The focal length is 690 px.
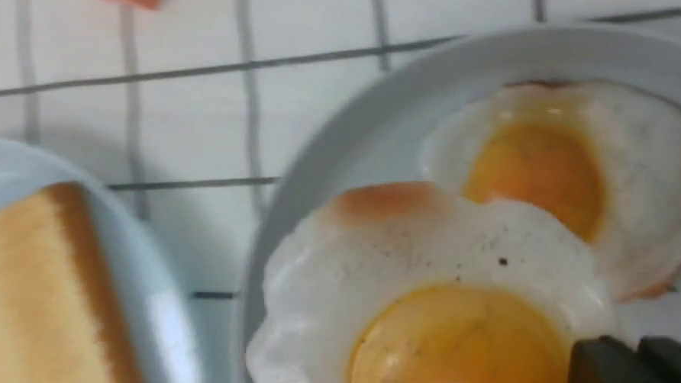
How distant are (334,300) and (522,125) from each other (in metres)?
0.104

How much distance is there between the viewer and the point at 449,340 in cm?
10.1

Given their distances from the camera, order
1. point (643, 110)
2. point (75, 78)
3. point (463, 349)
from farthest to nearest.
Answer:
point (75, 78), point (643, 110), point (463, 349)

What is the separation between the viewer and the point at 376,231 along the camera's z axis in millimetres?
111

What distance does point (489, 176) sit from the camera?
195mm

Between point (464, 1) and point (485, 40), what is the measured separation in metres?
0.027

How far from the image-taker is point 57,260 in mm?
247

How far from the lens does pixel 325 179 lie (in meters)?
0.217

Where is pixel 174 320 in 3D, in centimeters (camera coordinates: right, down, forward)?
(-5.9, 4.6, 24.7)

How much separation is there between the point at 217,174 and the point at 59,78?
0.078m

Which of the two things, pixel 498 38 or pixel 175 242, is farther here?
pixel 175 242

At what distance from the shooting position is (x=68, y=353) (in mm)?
246

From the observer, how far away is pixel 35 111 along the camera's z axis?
274mm

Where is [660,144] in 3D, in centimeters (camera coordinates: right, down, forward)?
(8.4, -1.2, 18.2)

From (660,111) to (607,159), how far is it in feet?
0.059

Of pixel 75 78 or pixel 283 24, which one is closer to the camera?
pixel 283 24

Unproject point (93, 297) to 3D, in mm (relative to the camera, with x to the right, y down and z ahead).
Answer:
(-87, 37, 245)

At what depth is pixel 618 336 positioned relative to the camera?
107 millimetres

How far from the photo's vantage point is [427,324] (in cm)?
10.3

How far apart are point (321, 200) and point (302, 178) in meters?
0.011

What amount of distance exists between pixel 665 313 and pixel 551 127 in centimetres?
6.0

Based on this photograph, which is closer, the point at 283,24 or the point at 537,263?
the point at 537,263

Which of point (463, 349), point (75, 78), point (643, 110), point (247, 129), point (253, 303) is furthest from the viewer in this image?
point (75, 78)
